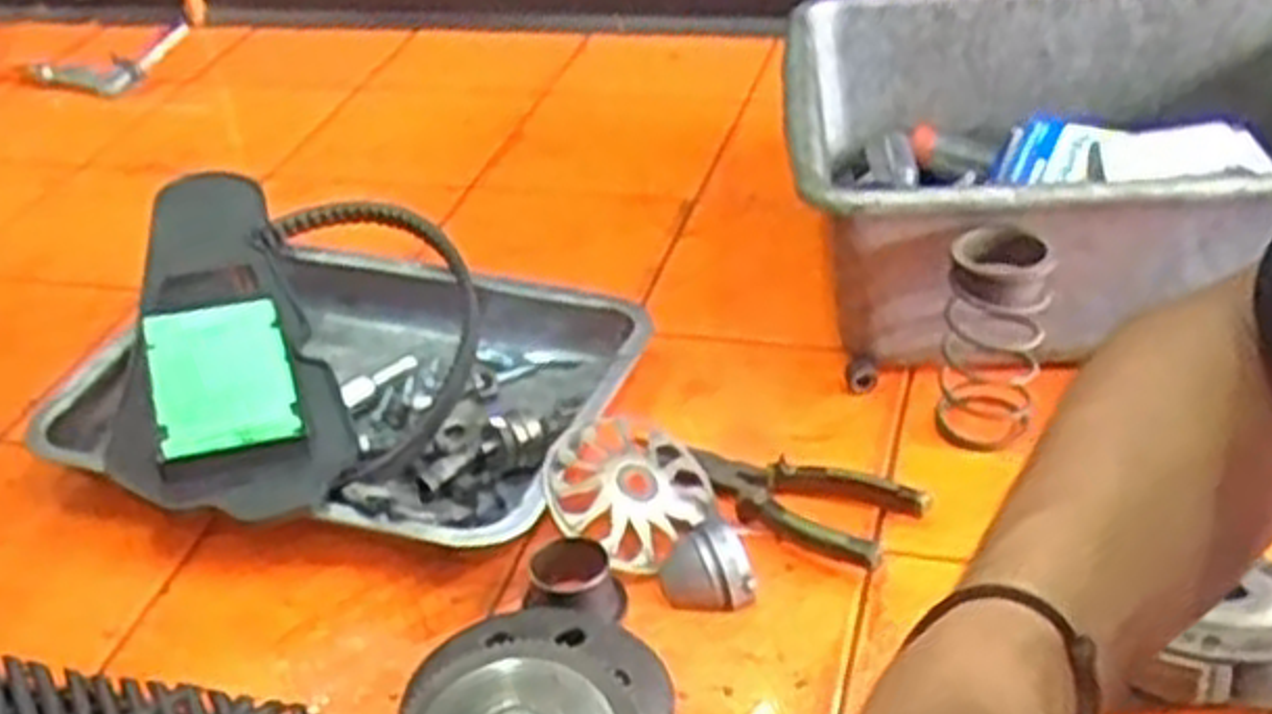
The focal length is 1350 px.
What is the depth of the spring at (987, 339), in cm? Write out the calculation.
Edge pixels: (1004, 225), (985, 453)
Actual span ≈ 13.5 cm
Apparent span = √((1004 - 985)² + (453 - 225)²) = 229 px
Depth = focal length · actual span / apparent span = 1350 · 13.5 / 229 = 79.6 cm
